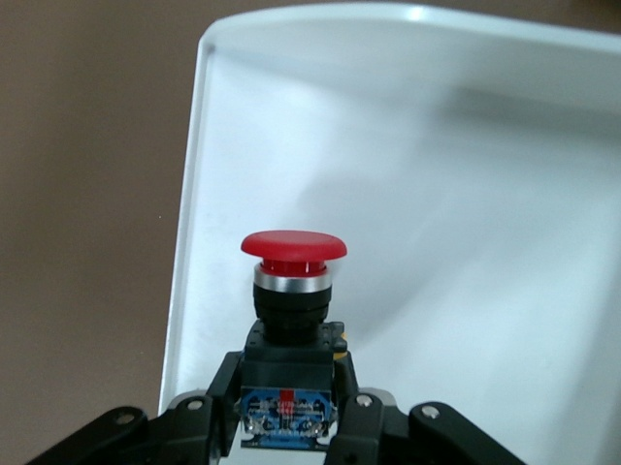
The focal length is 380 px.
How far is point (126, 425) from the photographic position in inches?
4.09

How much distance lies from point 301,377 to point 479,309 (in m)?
0.132

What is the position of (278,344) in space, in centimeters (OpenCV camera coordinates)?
(-1.2, 4.1, 13.8)

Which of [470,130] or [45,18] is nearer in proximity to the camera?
[470,130]

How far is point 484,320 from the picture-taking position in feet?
0.721

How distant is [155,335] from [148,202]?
0.128 metres

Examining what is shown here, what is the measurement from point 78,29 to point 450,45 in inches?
12.07

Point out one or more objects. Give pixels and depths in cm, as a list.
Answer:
- red button (293, 262): 13.3 cm

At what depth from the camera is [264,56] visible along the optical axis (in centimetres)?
16.8

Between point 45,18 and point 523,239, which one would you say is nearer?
point 523,239

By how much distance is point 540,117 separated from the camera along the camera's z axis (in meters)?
0.195

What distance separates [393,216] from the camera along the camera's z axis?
0.644ft

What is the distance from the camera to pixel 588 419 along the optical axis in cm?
23.1

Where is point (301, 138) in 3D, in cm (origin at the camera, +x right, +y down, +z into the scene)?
(-0.6, -4.6, 18.1)

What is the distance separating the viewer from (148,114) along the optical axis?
32.0cm

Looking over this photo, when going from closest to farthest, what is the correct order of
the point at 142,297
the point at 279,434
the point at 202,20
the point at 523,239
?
the point at 279,434 < the point at 523,239 < the point at 202,20 < the point at 142,297

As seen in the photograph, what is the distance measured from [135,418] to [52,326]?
0.325 metres

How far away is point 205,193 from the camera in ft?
0.605
